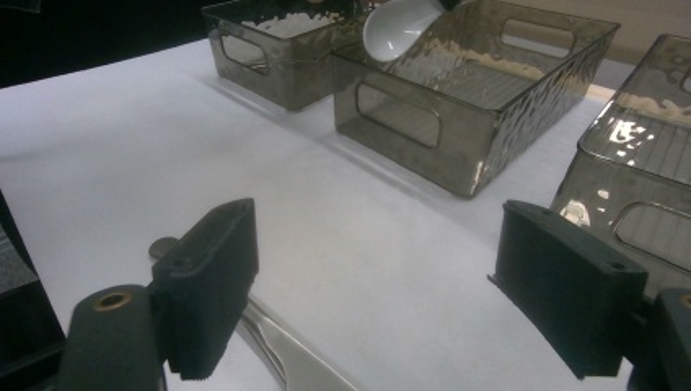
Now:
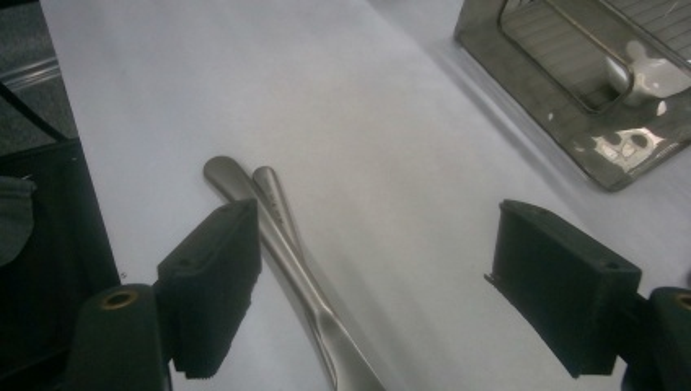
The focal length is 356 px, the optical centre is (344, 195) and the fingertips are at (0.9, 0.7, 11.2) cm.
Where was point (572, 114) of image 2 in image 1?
[420, 152]
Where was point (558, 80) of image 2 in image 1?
[405, 135]
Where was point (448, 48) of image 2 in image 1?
[334, 137]
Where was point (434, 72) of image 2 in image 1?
[325, 153]
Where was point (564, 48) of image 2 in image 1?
[407, 116]
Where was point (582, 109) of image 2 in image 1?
[424, 147]
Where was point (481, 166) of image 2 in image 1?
[374, 204]
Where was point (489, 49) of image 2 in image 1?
[360, 130]
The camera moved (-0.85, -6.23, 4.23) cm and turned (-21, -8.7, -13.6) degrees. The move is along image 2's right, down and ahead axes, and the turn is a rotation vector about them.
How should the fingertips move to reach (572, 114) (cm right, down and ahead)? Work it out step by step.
Same point in image 1: (420, 152)
Lens distortion: small
Without the rotation = (420, 152) rotated by (21, 8.7, 13.6) degrees = (518, 32)
Shift in y = 32 − 114 = -82 px
Pixels from centre = 32 − 195 = -163 px
Depth = (focal length × move down − pixels from centre × move ahead) ÷ shift = (356 × (-6.23) − (-163) × 4.23) ÷ (-82) = (-2217.88 − (-689.49)) ÷ (-82) = -1528.39 ÷ (-82) = 18.6 cm
Right of the camera = (x − centre x) × depth ÷ focal length = (572 − 344) × 18.6 ÷ 356 = 11.9 cm
Down from the camera = (y − centre y) × depth ÷ focal length = (114 − 195) × 18.6 ÷ 356 = -4.2 cm
Offset = (right, down, depth) − fingertips = (11.9, -4.2, 18.6) − (0.9, 0.7, 11.2) = (11.0, -4.9, 7.4) cm
Would closing now pinch that exact spot? no
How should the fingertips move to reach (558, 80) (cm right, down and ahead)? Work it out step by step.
Same point in image 1: (405, 135)
Lens distortion: small
Without the rotation = (405, 135) rotated by (21, 8.7, 13.6) degrees = (508, 7)
Shift in y = 7 − 80 = -73 px
Pixels from centre = 7 − 195 = -188 px
Depth = (focal length × move down − pixels from centre × move ahead) ÷ shift = (356 × (-6.23) − (-188) × 4.23) ÷ (-73) = (-2217.88 − (-795.24)) ÷ (-73) = -1422.64 ÷ (-73) = 19.5 cm
Right of the camera = (x − centre x) × depth ÷ focal length = (558 − 344) × 19.5 ÷ 356 = 11.7 cm
Down from the camera = (y − centre y) × depth ÷ focal length = (80 − 195) × 19.5 ÷ 356 = -6.3 cm
Offset = (right, down, depth) − fingertips = (11.7, -6.3, 19.5) − (0.9, 0.7, 11.2) = (10.8, -7.0, 8.3) cm
Would closing now pinch that exact spot? no
